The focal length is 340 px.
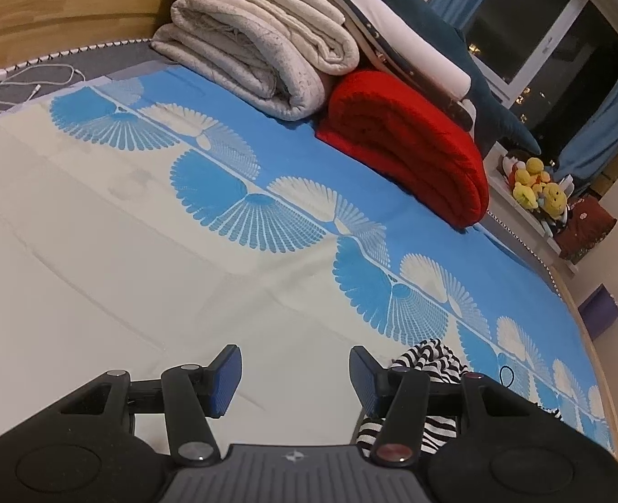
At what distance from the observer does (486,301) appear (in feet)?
2.525

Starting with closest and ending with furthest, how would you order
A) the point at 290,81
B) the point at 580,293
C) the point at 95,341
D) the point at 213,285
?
the point at 95,341 → the point at 213,285 → the point at 290,81 → the point at 580,293

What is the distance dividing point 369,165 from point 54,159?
0.785 meters

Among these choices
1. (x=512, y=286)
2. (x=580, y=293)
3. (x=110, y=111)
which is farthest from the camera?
(x=580, y=293)

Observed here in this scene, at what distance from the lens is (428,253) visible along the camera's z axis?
766mm

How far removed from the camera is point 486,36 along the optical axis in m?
1.628

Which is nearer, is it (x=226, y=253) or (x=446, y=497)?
(x=446, y=497)

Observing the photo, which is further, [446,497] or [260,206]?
[260,206]

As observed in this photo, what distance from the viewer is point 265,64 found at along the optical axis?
0.795 meters

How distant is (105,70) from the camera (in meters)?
0.607

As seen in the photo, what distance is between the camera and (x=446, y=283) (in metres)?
0.712

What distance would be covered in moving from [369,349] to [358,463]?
16.09 inches

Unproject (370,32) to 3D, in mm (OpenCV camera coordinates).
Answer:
(176, -621, 793)

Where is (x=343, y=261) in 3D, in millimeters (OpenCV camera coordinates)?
(56, 17, 552)

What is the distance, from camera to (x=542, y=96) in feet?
5.685

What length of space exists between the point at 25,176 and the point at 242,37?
2.234 feet

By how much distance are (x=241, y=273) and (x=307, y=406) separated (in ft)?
0.606

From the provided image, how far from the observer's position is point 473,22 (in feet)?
5.256

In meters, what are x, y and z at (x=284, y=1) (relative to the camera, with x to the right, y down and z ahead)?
(-0.060, -0.689, 0.735)

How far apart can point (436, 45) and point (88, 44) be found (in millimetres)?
1010

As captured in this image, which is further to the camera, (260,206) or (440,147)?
(440,147)

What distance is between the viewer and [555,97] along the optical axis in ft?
5.576

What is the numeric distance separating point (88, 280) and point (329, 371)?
296 millimetres
